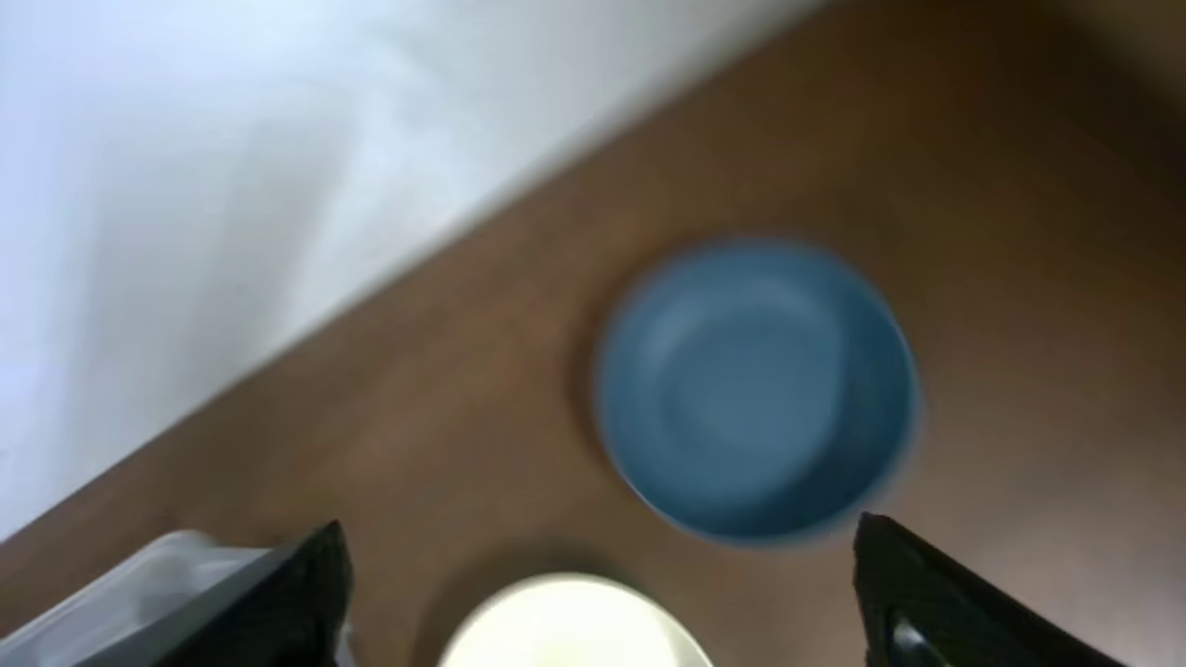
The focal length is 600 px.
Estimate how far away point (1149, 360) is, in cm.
37.2
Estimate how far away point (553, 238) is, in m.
0.497
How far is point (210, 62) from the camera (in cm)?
30.9
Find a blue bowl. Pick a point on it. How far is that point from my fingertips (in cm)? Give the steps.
Where the fingertips would meet: at (586, 552), depth ≈ 9.5 cm
Blue bowl: at (758, 391), depth ≈ 42.7 cm
Ahead = object depth − fingertip depth = 42.7 − 9.5 = 33.2 cm
Right of the fingertips ≈ 12.2 cm
Down from the fingertips ≈ 0.8 cm
Straight-line distance = √(ahead² + right² + down²) = √(33.2² + 12.2² + 0.8²) = 35.4 cm
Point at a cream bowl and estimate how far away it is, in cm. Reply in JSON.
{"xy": [577, 627], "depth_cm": 41.7}
